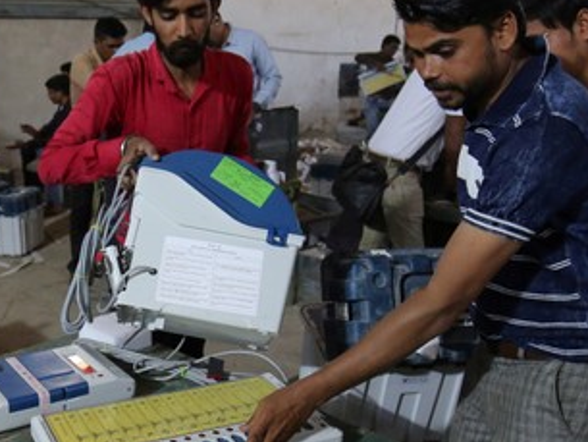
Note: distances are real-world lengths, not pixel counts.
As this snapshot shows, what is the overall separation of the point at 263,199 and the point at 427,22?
0.40 metres

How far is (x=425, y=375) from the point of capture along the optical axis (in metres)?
2.43

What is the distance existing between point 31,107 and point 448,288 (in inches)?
258

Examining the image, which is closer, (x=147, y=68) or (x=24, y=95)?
(x=147, y=68)

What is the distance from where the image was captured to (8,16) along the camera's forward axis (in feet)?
21.6

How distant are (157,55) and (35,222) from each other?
12.7 feet

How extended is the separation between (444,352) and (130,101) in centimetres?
133

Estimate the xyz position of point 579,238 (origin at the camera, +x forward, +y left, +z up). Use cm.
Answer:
(139, -49, -3)

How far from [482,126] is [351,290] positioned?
1.13 meters

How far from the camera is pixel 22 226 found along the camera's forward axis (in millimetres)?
5090

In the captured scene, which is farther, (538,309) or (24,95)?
(24,95)

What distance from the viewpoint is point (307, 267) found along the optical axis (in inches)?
95.4

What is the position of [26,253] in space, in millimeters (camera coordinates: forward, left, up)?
(5220, 2066, -252)

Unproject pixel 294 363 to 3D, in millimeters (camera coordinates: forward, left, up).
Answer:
(3810, 25, -748)

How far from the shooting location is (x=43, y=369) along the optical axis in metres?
1.44

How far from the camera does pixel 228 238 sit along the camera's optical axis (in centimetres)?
127

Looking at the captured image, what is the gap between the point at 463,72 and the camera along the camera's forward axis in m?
1.27

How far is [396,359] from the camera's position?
1216mm

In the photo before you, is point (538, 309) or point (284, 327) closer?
point (538, 309)

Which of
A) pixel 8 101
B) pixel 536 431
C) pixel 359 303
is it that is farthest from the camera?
pixel 8 101

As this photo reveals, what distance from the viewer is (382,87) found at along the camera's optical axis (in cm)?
460

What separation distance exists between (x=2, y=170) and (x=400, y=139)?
4134 millimetres

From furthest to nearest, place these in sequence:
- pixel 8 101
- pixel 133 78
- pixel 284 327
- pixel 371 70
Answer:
1. pixel 371 70
2. pixel 8 101
3. pixel 284 327
4. pixel 133 78
